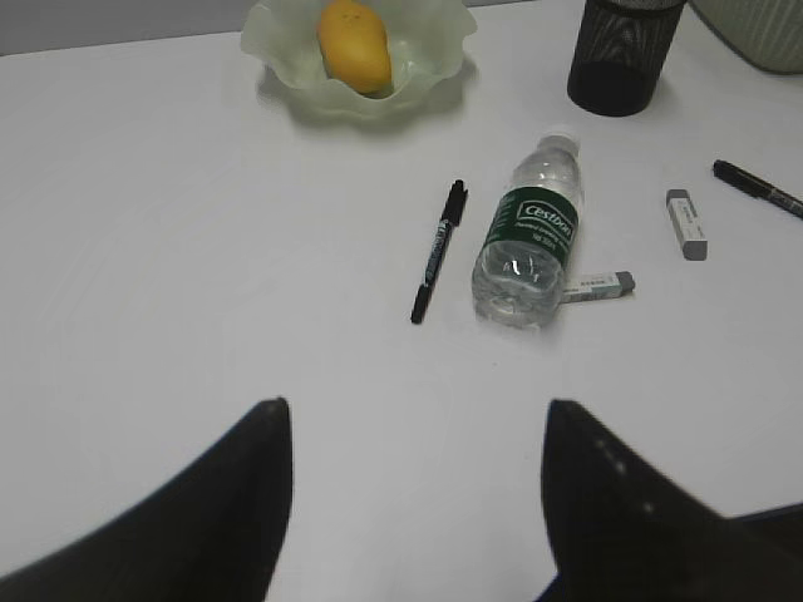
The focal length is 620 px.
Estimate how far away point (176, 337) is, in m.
0.416
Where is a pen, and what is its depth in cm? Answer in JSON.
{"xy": [453, 212], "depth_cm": 47.7}
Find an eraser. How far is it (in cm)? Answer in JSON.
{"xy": [684, 216], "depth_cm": 46.9}
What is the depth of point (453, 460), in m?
0.360
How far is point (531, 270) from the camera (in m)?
0.388
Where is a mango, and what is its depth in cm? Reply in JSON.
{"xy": [353, 36], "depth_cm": 55.7}
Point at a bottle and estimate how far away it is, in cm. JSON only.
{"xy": [520, 269], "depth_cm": 38.9}
